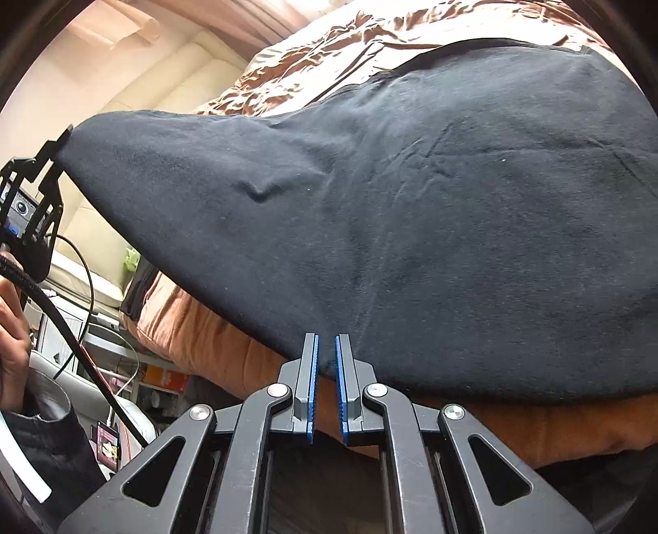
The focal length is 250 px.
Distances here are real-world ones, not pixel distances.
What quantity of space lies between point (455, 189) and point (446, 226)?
0.024m

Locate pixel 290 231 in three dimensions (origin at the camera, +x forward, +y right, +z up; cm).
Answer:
(14.6, -1.9, 2.6)

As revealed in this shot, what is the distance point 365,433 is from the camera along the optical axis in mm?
63

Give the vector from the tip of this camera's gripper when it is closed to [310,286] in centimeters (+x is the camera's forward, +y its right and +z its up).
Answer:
(0.3, -0.9, 3.3)

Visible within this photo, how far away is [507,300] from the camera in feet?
0.295

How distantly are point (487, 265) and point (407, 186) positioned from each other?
6.3 cm

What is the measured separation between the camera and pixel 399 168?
141 millimetres

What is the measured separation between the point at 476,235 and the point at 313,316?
8.7cm

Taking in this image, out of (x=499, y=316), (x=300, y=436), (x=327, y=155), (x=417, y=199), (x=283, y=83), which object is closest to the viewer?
(x=300, y=436)

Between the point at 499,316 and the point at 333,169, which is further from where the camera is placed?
the point at 333,169

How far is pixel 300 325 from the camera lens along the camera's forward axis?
125 millimetres

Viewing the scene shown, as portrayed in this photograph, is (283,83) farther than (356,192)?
Yes

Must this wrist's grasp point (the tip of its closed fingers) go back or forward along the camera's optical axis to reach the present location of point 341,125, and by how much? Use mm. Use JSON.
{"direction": "forward", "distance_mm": 47}

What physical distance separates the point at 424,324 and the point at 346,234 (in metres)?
0.062

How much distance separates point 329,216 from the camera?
0.145m

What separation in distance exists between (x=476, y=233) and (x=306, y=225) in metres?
0.091

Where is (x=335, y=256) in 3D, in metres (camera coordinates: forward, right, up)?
(0.135, 0.005, 0.012)

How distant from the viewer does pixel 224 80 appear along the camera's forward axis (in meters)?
1.236

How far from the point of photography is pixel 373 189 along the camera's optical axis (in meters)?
0.143

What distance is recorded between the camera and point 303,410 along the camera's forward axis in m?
0.070

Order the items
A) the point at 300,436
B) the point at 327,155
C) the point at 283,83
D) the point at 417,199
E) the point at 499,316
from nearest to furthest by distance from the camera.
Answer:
the point at 300,436 → the point at 499,316 → the point at 417,199 → the point at 327,155 → the point at 283,83

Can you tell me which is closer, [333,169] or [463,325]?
[463,325]

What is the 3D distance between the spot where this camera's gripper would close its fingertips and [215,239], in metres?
0.089

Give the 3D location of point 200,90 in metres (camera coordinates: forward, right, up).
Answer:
(1.112, -0.741, 1.117)

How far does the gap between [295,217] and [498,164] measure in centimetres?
12.1

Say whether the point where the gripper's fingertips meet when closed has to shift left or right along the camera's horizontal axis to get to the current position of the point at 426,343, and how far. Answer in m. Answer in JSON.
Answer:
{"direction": "right", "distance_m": 0.042}

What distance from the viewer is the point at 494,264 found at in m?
0.098
